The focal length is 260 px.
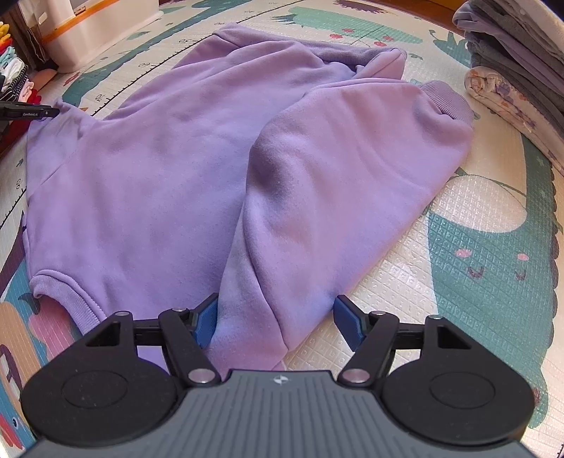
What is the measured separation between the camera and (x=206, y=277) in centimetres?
17.1

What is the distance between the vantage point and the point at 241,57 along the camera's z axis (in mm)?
286

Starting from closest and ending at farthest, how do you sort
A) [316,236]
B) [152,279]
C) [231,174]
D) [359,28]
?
[316,236]
[152,279]
[231,174]
[359,28]

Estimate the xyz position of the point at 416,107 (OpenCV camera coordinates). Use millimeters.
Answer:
(141, -134, 219)

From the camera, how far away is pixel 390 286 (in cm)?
16.8

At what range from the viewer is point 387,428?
3.9 centimetres

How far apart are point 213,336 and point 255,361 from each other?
0.083 ft

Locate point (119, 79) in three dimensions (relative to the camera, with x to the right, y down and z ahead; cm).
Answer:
(-29.1, -28.8, 34.7)

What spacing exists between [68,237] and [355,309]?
251 millimetres

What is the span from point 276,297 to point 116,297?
13.1cm

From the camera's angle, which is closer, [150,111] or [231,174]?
[231,174]

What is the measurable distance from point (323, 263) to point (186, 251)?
9.9cm

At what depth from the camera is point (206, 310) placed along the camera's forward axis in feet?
0.352

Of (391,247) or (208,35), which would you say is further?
(208,35)

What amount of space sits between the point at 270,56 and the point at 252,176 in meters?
0.208

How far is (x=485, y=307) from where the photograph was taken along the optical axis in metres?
0.153

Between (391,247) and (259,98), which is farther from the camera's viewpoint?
(259,98)

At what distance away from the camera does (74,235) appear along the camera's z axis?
19.3 cm

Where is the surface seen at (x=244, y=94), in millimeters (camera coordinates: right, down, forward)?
(-38, -155, 252)

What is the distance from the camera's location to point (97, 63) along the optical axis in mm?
433

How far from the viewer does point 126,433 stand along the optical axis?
34 millimetres

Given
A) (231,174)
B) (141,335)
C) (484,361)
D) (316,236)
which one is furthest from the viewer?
(231,174)

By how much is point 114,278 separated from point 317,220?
157mm
